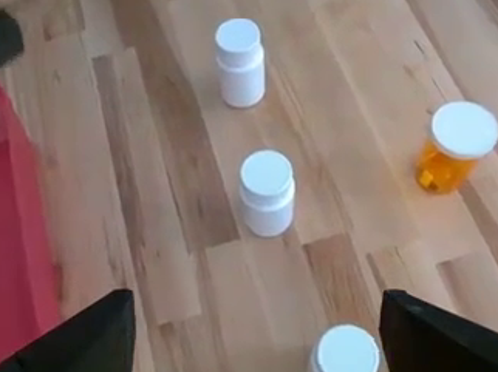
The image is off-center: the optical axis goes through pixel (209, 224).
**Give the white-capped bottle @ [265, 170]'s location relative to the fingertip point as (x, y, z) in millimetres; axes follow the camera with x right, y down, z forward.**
(22, -54, 235)

